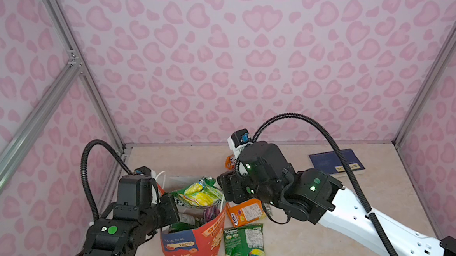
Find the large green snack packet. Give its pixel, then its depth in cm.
(244, 245), 90.0 cm
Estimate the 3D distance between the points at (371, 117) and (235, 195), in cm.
82.6
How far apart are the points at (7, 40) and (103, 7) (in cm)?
27.6
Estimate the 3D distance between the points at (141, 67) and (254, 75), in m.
0.387
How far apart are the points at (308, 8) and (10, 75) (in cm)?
81.6
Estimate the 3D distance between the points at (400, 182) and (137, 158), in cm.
104.7
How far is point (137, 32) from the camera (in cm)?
90.6
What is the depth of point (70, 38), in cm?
88.1
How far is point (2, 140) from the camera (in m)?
0.681
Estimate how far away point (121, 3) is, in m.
0.844
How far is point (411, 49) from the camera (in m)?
0.961
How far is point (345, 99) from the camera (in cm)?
110.7
